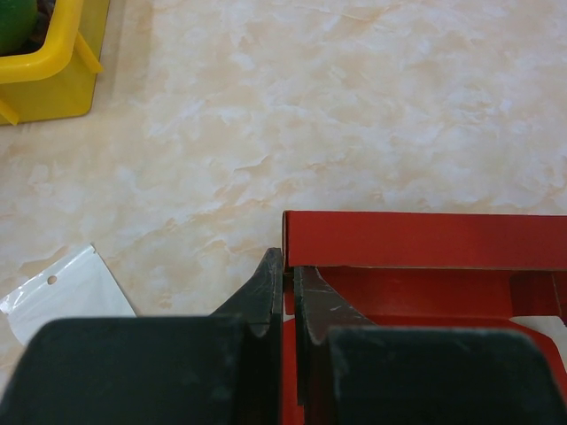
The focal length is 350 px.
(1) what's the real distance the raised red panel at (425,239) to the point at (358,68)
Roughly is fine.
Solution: 206 millimeters
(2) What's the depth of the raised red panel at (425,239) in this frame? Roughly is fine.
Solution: 119 millimeters
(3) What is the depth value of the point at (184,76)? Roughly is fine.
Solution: 285 millimeters
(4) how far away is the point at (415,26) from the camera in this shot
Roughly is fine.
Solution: 300 millimeters
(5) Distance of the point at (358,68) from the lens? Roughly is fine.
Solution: 281 millimeters
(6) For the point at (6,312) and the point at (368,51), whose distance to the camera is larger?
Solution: the point at (368,51)
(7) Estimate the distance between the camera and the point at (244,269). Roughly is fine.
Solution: 212 millimeters
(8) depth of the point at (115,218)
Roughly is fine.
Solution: 231 millimeters
